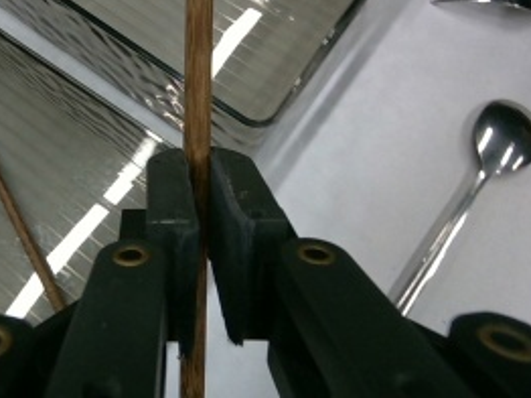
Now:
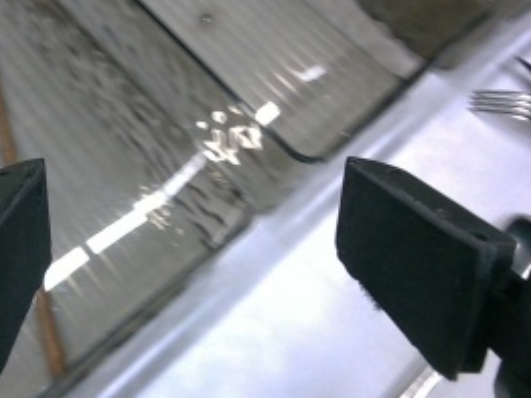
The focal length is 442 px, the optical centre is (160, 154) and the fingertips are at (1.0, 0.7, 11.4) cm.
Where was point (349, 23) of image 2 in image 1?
out of view
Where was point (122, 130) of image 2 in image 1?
[86, 122]
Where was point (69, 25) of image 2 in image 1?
[1, 32]
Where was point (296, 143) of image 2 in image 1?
[250, 98]
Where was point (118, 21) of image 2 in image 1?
[51, 13]
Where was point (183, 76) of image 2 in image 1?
[128, 59]
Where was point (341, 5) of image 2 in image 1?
out of view
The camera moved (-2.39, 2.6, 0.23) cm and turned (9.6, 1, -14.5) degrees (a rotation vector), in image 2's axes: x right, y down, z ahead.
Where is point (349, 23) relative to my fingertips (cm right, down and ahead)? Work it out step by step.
Match in image 1: out of view, so can't triangulate
Estimated depth ≈ 31.2 cm
Right of the camera ≈ 13.5 cm
Down from the camera ≈ -9.3 cm
Offset = (right, down, depth) - fingertips = (13.5, -9.3, 31.2) - (1.0, 0.7, 11.4) = (12.5, -10.0, 19.8) cm
Between the fingers? no
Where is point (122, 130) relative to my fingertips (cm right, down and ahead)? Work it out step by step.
Match in image 1: (86, 122)
Lens distortion: small
With the camera's turn undone = (86, 122) rotated by (-9.6, -1, 14.5) degrees = (79, 177)
Shift in y = 177 - 130 = 47 px
Pixels from centre = 177 - 154 = 23 px
Depth = (focal length × move down - pixels from centre × move ahead) / shift = (442 × 2.6 - 23 × 0.23) / 47 = (1149.2 - 5.29) / 47 = 1143.91 / 47 = 24.3 cm
Right of the camera = (x - centre x) × depth / focal length = (122 - 160) × 24.3 / 442 = -2.1 cm
Down from the camera = (y - centre y) × depth / focal length = (130 - 154) × 24.3 / 442 = -1.3 cm
Offset = (right, down, depth) - fingertips = (-2.1, -1.3, 24.3) - (1.0, 0.7, 11.4) = (-3.1, -2.0, 12.9) cm
Between the fingers? no
